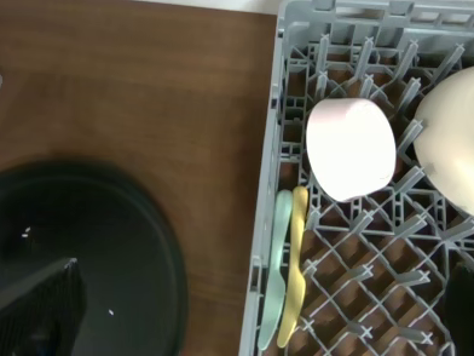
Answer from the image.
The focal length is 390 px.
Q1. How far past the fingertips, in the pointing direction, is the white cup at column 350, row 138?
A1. Roughly 29.9 cm.

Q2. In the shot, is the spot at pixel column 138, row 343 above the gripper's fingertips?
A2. No.

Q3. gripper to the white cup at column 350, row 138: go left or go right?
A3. Right.

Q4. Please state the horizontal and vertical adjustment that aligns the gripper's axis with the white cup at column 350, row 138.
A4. Right: 8.6 cm / down: 10.0 cm.

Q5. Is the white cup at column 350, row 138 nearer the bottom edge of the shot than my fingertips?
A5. No.

